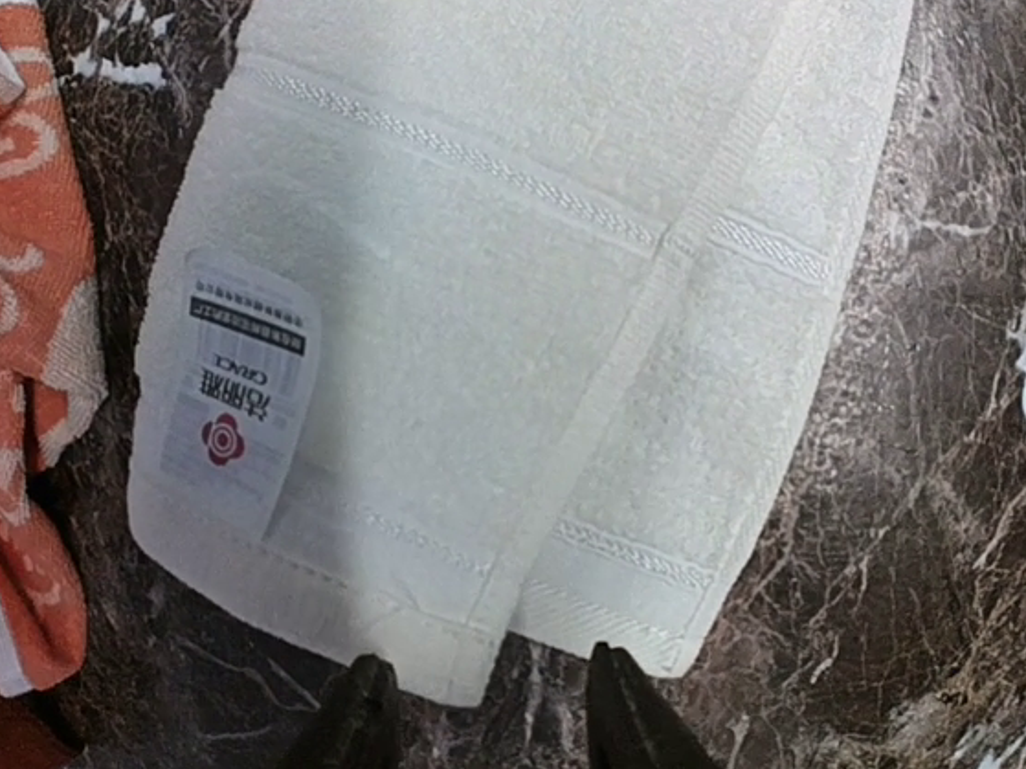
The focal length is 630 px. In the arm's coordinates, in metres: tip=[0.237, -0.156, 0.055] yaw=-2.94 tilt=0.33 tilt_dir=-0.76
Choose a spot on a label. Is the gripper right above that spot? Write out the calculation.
Label: at (250, 325)
Going straight down, the gripper lands at: (526, 571)
Error right in the picture ~ -0.051 m
Error up in the picture ~ 0.055 m
Picture right, in the arm's axes = (cos(yaw), sin(yaw)) = (cos(-2.94), sin(-2.94)) = (-0.980, -0.200)
Picture up, in the arm's axes = (-sin(yaw), cos(yaw)) = (0.200, -0.980)
Move = error right * picture right + error up * picture up = -0.051 * (-0.980, -0.200) + 0.055 * (0.200, -0.980) = (0.061, -0.044) m
Target = tip + move = (0.237, -0.156) + (0.061, -0.044) = (0.298, -0.200) m
Distance to move = sqrt(0.061**2 + (-0.044)**2) = 0.075 m
Lined up (within 0.02 m)? 0.075 >= 0.02, so no
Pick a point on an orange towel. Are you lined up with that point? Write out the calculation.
Orange towel: at (6, 388)
Going straight down, the gripper lands at: (526, 571)
Error right in the picture ~ -0.132 m
Error up in the picture ~ 0.040 m
Picture right, in the arm's axes = (cos(yaw), sin(yaw)) = (cos(-2.94), sin(-2.94)) = (-0.980, -0.200)
Picture up, in the arm's axes = (-sin(yaw), cos(yaw)) = (0.200, -0.980)
Move = error right * picture right + error up * picture up = -0.132 * (-0.980, -0.200) + 0.040 * (0.200, -0.980) = (0.137, -0.013) m
Target = tip + move = (0.237, -0.156) + (0.137, -0.013) = (0.374, -0.169) m
Distance to move = sqrt(0.137**2 + (-0.013)**2) = 0.138 m
Lined up (within 0.02 m)? 0.138 >= 0.02, so no
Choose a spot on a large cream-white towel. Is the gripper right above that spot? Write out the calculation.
Large cream-white towel: at (553, 149)
Going straight down, the gripper lands at: (526, 571)
Error right in the picture ~ 0.005 m
Error up in the picture ~ 0.087 m
Picture right, in the arm's axes = (cos(yaw), sin(yaw)) = (cos(-2.94), sin(-2.94)) = (-0.980, -0.200)
Picture up, in the arm's axes = (-sin(yaw), cos(yaw)) = (0.200, -0.980)
Move = error right * picture right + error up * picture up = 0.005 * (-0.980, -0.200) + 0.087 * (0.200, -0.980) = (0.012, -0.086) m
Target = tip + move = (0.237, -0.156) + (0.012, -0.086) = (0.249, -0.242) m
Distance to move = sqrt(0.012**2 + (-0.086)**2) = 0.087 m
Lined up (within 0.02 m)? 0.087 >= 0.02, so no
